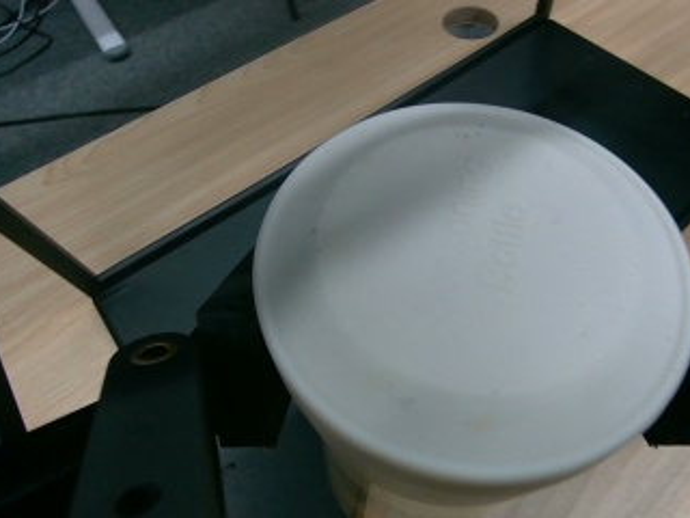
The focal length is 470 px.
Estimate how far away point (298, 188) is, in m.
0.08
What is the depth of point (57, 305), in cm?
32.8
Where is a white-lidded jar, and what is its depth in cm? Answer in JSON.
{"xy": [475, 292], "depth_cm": 7.4}
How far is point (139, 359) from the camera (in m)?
0.07
